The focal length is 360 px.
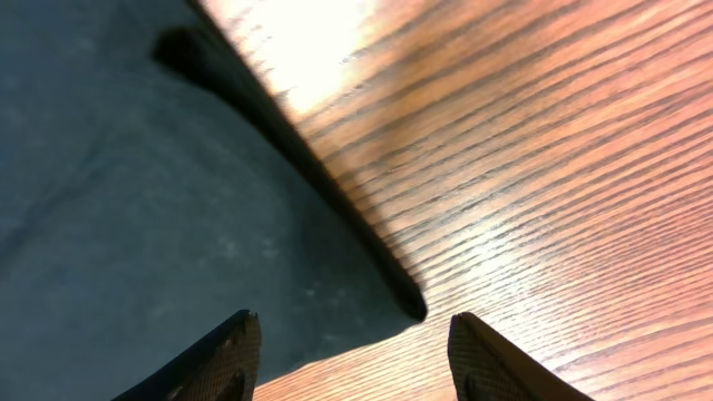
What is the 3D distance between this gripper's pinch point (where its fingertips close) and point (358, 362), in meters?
0.092

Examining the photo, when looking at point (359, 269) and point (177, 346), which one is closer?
point (359, 269)

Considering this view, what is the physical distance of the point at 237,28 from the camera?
115 mm

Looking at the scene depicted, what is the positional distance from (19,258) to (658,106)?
0.859 ft

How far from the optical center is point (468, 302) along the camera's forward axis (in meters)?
0.155

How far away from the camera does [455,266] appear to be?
147mm

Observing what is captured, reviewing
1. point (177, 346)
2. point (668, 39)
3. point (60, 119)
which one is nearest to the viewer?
point (668, 39)

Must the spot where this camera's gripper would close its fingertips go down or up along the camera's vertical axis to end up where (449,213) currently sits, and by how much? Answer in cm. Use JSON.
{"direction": "up", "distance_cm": 2.9}

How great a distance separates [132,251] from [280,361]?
8.6 cm

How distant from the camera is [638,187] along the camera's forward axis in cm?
12.7

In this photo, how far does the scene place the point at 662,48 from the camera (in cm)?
10.9

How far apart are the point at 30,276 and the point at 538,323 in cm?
23.3

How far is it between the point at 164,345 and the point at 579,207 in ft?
0.650

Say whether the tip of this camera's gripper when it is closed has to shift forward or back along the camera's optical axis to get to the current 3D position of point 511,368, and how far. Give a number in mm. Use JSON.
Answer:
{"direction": "back", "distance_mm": 32}

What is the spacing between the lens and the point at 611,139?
0.121 meters

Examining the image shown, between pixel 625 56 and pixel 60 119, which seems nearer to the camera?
pixel 625 56

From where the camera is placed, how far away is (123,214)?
14.9 cm

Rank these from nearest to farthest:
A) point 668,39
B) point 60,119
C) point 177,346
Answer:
point 668,39
point 60,119
point 177,346

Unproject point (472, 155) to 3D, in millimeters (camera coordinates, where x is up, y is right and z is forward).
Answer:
(15, 42, 127)

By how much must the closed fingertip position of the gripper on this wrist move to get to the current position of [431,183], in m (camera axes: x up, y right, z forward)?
(0.041, 0.029, 0.038)

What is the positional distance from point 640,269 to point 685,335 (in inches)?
1.73

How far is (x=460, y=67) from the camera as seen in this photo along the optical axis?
115mm

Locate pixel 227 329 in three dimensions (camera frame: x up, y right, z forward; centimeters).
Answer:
(-2.8, -2.7, 7.8)

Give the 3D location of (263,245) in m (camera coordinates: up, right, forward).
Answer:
(-0.019, -0.037, 0.150)

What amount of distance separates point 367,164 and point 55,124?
0.118 metres

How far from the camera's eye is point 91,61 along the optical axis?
12.3 cm
